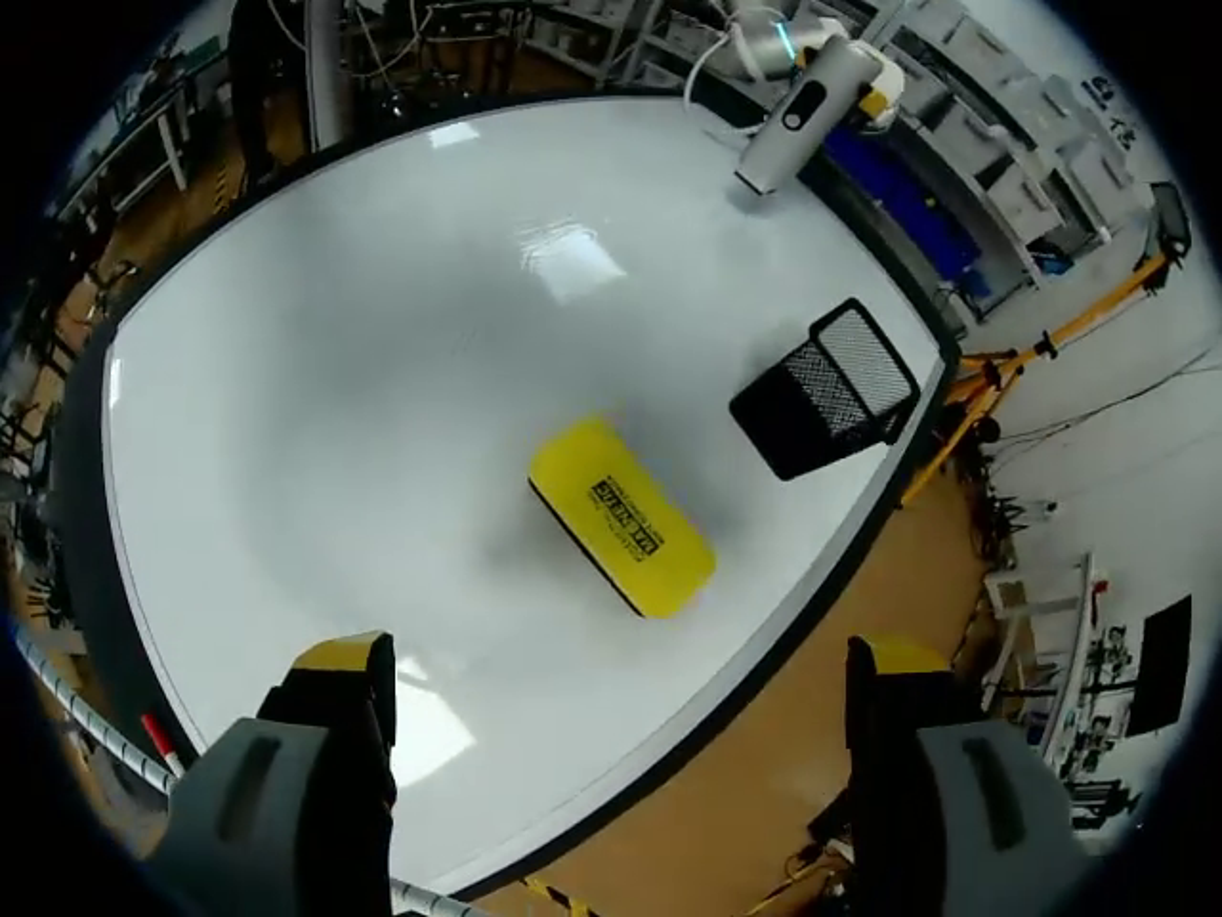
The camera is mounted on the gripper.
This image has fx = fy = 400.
Prompt: What's the depth of the yellow rectangular board eraser in this frame?
Response: 0.207 meters

Prompt: How far should the jaws open to grab the yellow rectangular board eraser?
Response: 0.051 meters

Prompt: Could you tell me how long the yellow rectangular board eraser is in the real world?
Response: 0.111 meters

